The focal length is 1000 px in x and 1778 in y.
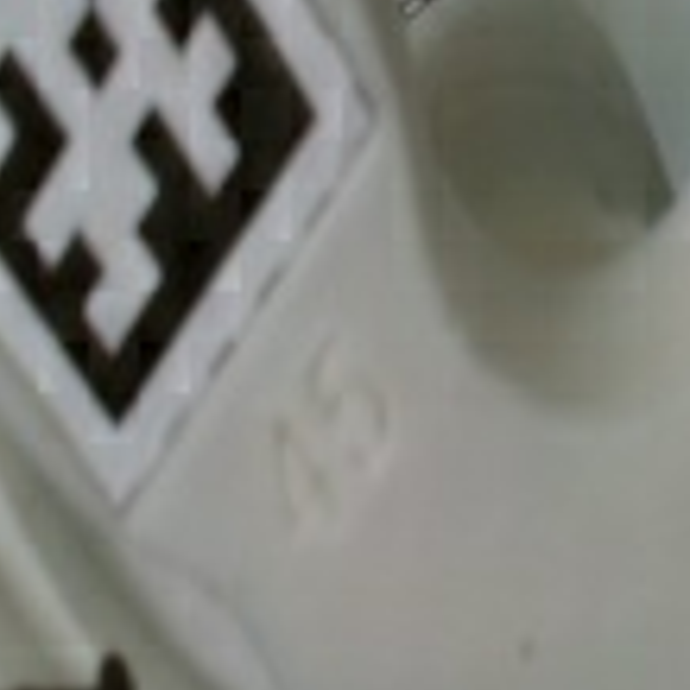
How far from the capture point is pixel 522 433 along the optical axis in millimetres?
71

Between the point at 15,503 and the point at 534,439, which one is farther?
the point at 15,503

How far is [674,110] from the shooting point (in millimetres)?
177

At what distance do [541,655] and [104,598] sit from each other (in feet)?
0.45

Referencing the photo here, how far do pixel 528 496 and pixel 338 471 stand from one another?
14mm

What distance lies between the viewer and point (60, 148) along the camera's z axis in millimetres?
66

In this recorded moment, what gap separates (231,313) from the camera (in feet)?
0.23

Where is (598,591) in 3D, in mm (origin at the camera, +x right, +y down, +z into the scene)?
(18, 10, 72)

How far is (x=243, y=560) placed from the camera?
0.07 metres

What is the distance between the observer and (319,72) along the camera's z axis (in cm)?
6.4

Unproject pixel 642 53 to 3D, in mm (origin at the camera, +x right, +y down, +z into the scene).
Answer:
(54, -30, 175)

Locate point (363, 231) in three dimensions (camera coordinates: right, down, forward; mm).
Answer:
(1, -4, 67)

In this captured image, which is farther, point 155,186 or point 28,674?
point 28,674

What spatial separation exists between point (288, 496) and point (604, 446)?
0.02m

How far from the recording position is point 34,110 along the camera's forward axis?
6.6 centimetres

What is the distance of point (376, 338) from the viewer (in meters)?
0.07

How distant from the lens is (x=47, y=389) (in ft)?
0.23

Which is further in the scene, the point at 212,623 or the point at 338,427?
the point at 212,623
